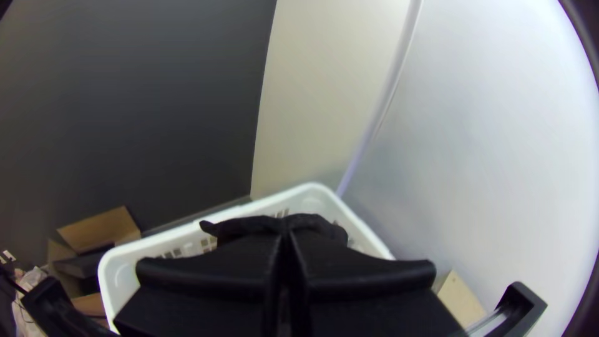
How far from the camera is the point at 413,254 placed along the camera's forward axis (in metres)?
0.539

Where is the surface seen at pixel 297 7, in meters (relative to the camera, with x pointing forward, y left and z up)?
(0.595, -0.047, 0.585)

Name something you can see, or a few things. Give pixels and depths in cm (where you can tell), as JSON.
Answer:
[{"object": "dark wall", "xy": [143, 106], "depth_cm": 67.8}, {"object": "open cardboard box", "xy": [100, 231]}, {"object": "white basket", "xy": [169, 236], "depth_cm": 36.1}]

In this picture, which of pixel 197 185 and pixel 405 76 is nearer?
pixel 405 76

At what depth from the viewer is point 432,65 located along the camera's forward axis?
36.3 cm

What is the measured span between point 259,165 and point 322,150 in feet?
1.600

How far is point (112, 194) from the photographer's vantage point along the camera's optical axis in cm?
81.7

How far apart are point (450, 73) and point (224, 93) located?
0.816 m

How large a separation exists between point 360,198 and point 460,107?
1.381 feet

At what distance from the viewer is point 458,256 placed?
0.413 metres

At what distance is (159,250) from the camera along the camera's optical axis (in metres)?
0.352

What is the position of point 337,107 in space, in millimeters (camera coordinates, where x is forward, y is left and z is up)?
(623, -163, 198)

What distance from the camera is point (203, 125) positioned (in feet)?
2.927

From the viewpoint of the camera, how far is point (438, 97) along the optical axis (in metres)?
0.382

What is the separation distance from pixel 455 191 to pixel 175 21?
99.7 centimetres

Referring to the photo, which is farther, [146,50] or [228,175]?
[228,175]

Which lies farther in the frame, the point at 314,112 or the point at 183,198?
the point at 183,198

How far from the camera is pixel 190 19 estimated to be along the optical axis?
1.863 ft
